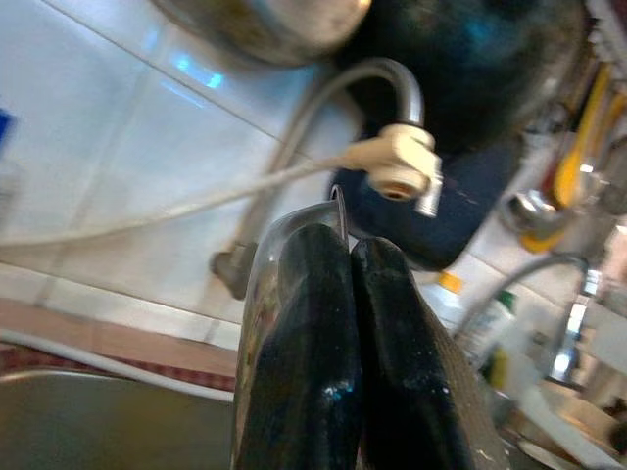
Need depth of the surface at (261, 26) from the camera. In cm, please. approx. 30.2 cm
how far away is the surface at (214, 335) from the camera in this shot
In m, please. approx. 0.497 m
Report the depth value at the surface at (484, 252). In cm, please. approx. 69.7 cm
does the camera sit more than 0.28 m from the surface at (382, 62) yes
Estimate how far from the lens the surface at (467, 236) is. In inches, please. approx. 23.4 in
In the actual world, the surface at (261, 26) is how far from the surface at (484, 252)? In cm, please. approx. 55.4 cm
